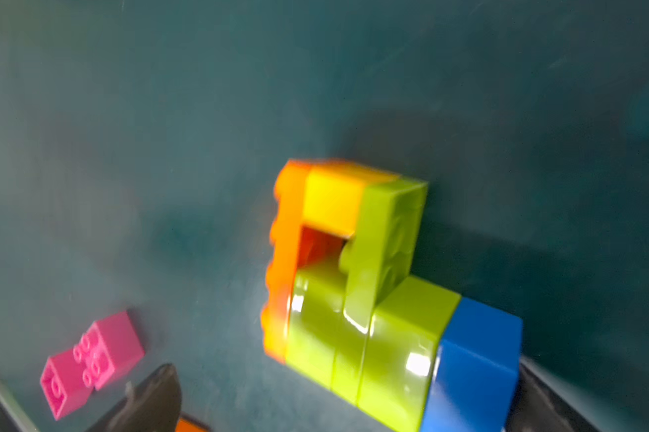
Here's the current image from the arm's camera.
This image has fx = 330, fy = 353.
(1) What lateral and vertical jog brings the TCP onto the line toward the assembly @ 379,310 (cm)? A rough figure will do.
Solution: Right 1 centimetre; up 2 centimetres.
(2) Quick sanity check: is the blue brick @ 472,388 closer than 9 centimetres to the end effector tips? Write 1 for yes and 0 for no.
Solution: 1
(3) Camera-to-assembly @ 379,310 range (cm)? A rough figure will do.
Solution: 9 centimetres.
